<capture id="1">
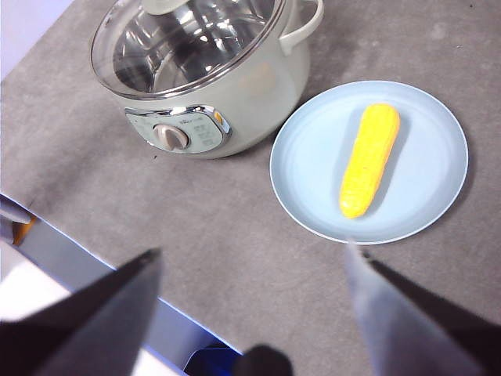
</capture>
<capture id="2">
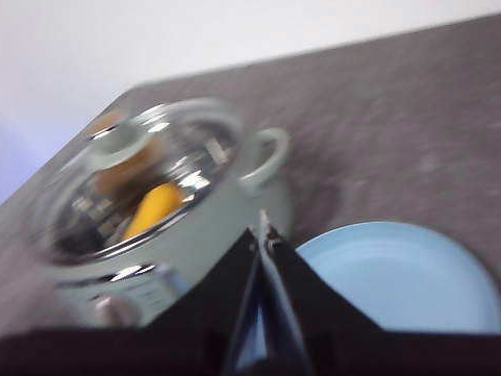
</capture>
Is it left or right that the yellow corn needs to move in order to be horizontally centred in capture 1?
Left
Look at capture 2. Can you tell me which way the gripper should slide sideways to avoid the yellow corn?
Right
